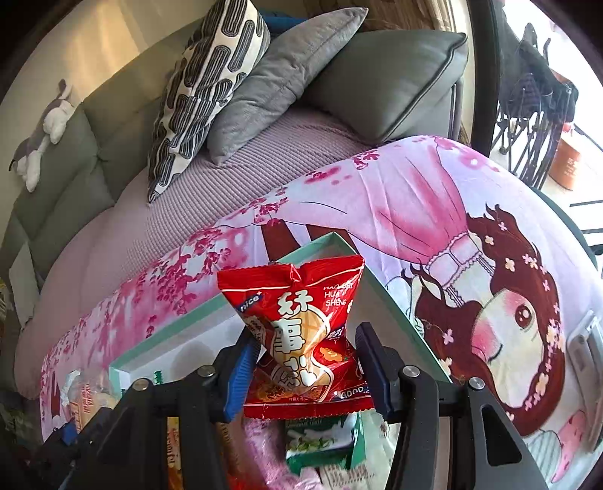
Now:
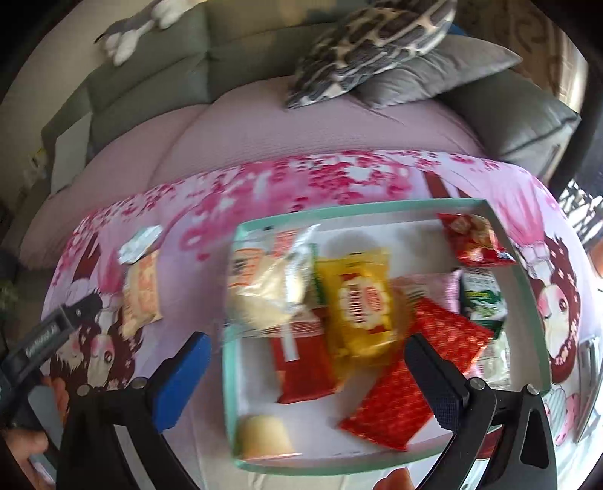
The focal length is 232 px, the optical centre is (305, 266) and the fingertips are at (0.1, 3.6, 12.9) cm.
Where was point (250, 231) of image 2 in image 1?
[119, 368]
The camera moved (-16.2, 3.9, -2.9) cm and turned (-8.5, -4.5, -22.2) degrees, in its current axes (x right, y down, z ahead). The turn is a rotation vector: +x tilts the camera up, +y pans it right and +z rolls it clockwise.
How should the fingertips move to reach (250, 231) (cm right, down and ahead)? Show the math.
Match in image 1: (119, 368)
Lens distortion: too large to triangulate
Depth by eye ≈ 23.7 cm
Right of the camera ≈ -5.8 cm
Down from the camera ≈ -3.6 cm
Offset = (right, down, depth) − fingertips = (-5.8, -3.6, 23.7) − (0.1, 3.6, 12.9) = (-5.9, -7.2, 10.8) cm
Would closing now pinch that exact spot? no
